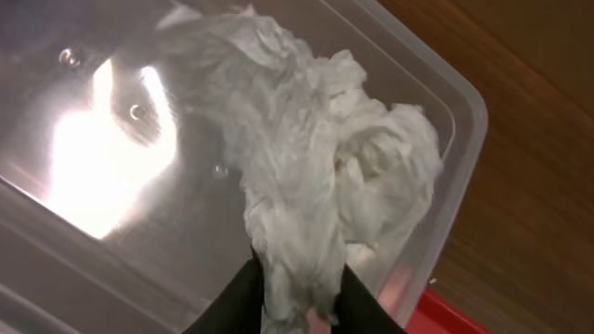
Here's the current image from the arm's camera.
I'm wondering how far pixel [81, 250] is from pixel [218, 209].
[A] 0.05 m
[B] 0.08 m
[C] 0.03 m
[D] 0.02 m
[B]
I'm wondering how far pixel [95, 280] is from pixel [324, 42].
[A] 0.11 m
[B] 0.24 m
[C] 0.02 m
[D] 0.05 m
[B]
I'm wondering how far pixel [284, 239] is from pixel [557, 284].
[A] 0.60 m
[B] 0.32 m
[B]
